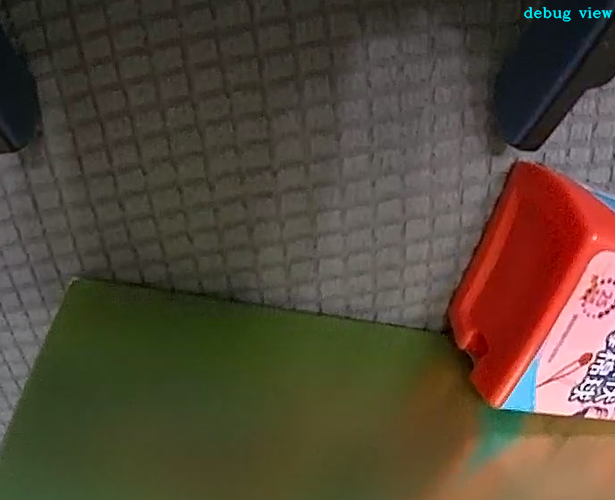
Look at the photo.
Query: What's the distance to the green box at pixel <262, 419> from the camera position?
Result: Approx. 10.0 centimeters.
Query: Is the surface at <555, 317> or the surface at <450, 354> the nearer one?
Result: The surface at <555, 317>.
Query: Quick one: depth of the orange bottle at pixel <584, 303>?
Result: Approx. 9.6 centimeters.
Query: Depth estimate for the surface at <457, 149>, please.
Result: Approx. 11.5 centimeters.
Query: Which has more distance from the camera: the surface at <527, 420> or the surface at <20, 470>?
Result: The surface at <527, 420>.
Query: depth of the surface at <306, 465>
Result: Approx. 9.2 centimeters.
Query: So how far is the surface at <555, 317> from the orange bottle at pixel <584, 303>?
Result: Approx. 0.6 centimeters.
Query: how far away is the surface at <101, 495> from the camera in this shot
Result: Approx. 7.6 centimeters.
